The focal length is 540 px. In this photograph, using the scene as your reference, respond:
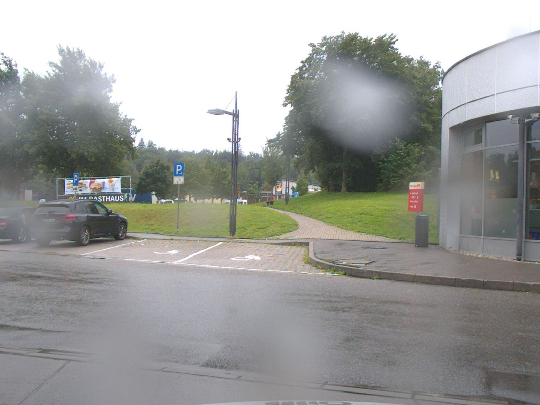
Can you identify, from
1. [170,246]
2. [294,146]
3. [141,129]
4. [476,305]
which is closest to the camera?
[476,305]

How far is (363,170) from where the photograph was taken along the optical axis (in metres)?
49.5

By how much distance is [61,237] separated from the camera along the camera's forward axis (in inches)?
769

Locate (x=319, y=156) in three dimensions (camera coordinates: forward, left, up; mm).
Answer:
(49160, -4474, 3930)

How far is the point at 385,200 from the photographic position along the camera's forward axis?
35050mm

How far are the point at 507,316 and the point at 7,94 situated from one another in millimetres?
54463

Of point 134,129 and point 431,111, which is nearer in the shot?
point 431,111

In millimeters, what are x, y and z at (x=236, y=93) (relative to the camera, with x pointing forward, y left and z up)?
(23203, 1412, 4405)

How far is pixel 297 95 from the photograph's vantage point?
43.0 meters

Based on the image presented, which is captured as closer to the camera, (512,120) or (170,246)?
(512,120)

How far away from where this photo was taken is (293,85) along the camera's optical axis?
144 feet

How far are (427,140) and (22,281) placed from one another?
36684 mm

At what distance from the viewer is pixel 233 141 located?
23269 millimetres

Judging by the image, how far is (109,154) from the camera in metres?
53.9

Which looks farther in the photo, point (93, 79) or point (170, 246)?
point (93, 79)

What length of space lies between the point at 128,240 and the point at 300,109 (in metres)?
24.0

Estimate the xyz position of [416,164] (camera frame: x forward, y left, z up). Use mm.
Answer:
(39431, -10640, 2646)

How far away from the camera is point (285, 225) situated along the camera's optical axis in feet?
82.9

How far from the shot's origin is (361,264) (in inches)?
494

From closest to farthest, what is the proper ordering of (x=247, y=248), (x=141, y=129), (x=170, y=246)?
(x=247, y=248)
(x=170, y=246)
(x=141, y=129)

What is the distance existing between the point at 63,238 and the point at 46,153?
38.6m

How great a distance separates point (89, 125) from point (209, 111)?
32.2 m

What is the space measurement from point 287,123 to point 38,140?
76.0 feet
